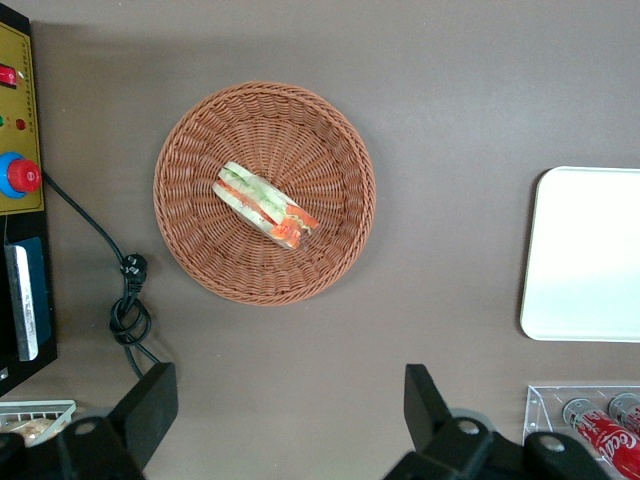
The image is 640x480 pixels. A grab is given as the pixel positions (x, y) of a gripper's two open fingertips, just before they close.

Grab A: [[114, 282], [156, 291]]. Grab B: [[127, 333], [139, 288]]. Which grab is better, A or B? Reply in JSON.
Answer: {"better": "A", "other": "too_narrow"}

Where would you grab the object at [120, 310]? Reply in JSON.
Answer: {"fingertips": [[106, 300], [163, 315]]}

